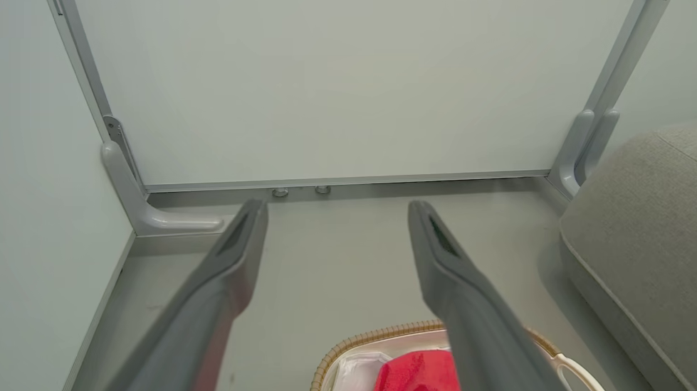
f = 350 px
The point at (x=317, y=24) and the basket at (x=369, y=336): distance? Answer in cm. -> Straight line: 48.3 cm.
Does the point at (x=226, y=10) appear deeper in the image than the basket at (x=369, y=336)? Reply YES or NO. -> YES
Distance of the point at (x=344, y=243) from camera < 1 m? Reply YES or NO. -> YES
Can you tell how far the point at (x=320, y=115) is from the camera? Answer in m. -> About 0.670 m.
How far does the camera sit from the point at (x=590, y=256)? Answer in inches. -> About 22.2 in.
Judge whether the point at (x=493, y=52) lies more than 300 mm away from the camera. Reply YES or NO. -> YES
